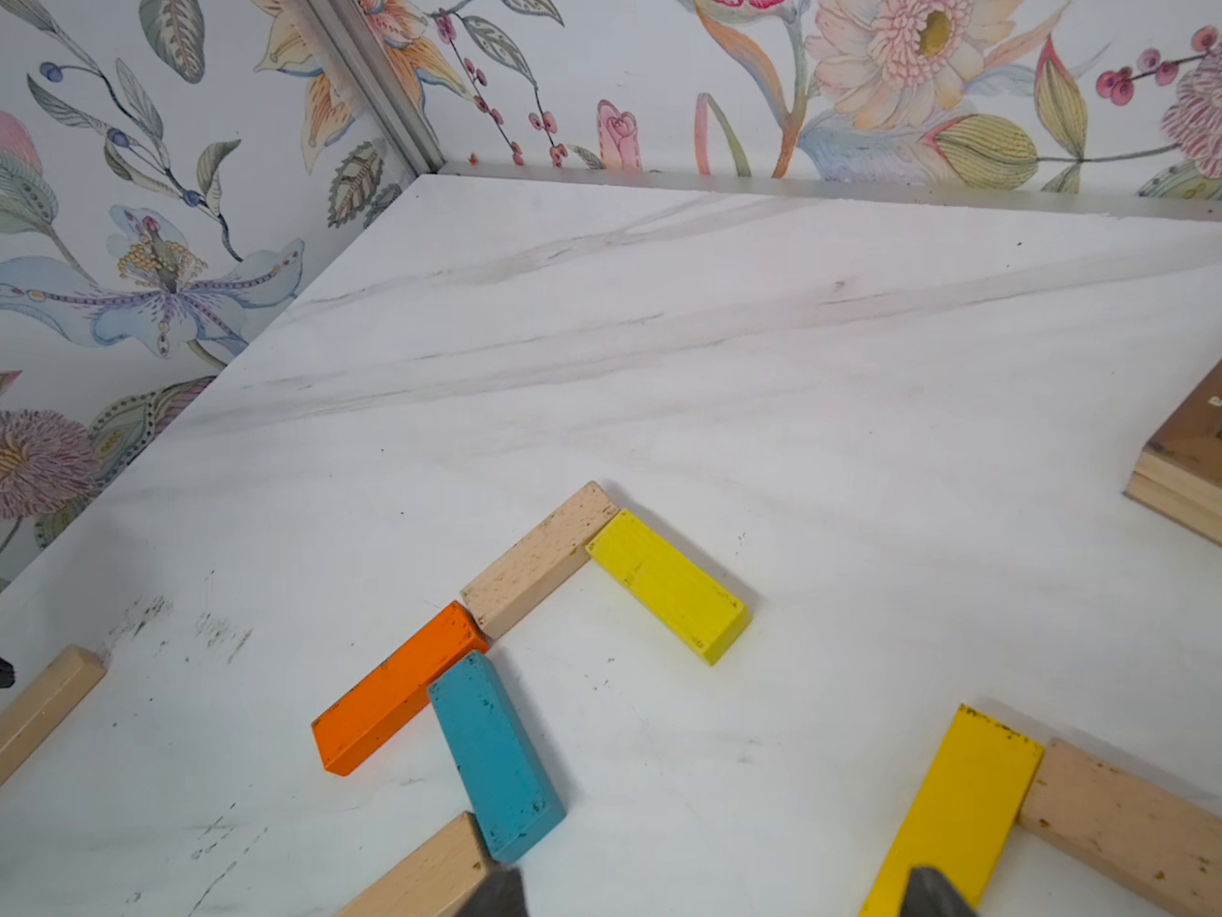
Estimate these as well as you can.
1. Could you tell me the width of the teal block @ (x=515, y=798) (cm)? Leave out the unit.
3.3
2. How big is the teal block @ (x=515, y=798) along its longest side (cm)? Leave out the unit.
9.0
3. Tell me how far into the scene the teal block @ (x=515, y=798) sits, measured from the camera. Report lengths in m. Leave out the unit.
0.265
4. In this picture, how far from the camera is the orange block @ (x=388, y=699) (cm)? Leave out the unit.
31.1
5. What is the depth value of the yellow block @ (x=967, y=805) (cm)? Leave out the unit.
21.9
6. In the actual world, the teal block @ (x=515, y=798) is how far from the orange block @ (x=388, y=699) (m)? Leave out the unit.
0.093
